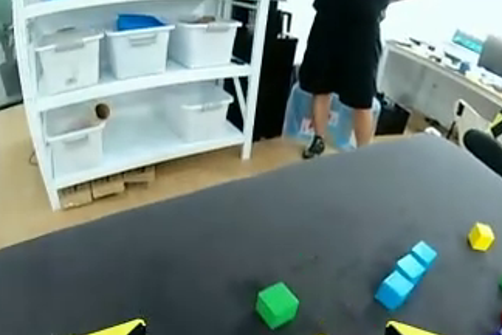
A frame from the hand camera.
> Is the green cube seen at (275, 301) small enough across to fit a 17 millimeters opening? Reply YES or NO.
NO
